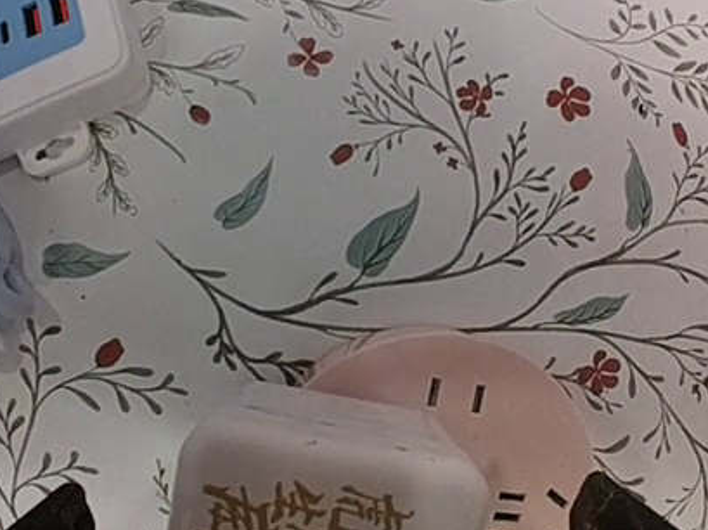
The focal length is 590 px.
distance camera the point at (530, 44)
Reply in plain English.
Relative to the camera, the point at (530, 44) sits at a depth of 196 mm.
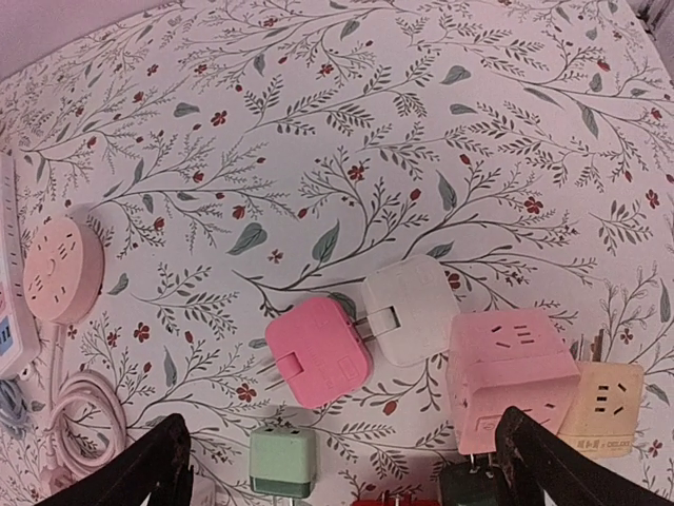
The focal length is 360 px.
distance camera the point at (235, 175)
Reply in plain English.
Relative to the camera, the point at (235, 175) sits at a depth of 285 mm.
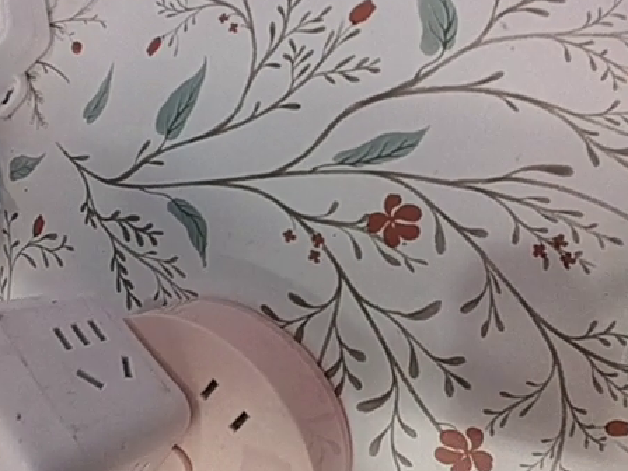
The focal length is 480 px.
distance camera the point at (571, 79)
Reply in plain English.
Relative to the camera, the point at (571, 79) sits at a depth of 117 mm.
